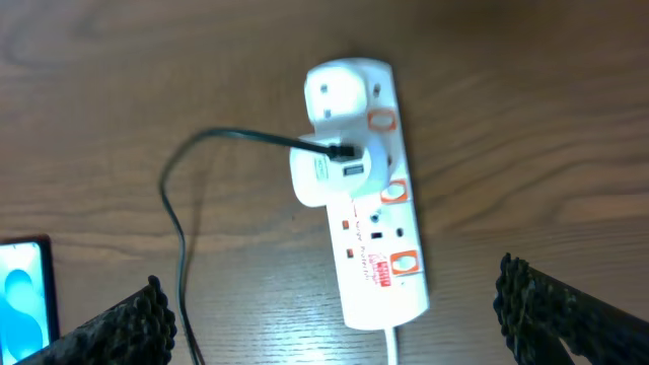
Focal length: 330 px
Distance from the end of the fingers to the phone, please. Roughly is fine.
It measures 41 centimetres.
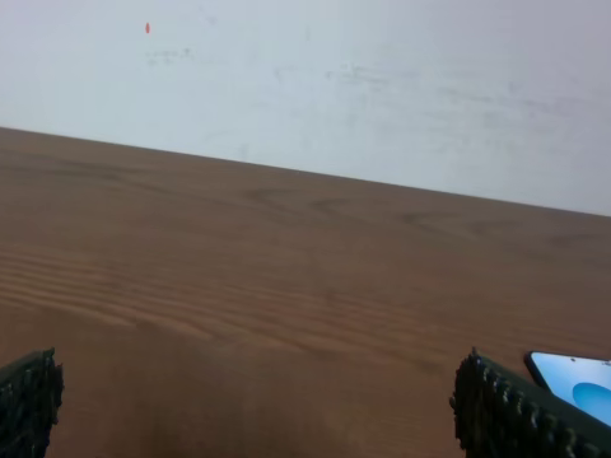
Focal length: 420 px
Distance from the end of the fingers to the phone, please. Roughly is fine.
It measures 35 centimetres.
